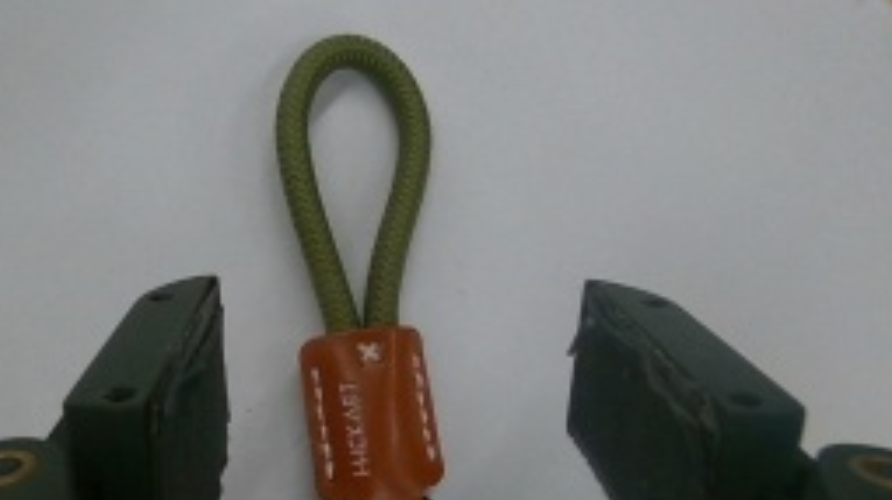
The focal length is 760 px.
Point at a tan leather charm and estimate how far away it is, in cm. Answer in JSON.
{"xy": [365, 386], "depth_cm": 14.7}
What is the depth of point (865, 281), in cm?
18.2
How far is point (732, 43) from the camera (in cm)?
18.5
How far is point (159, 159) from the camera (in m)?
0.160
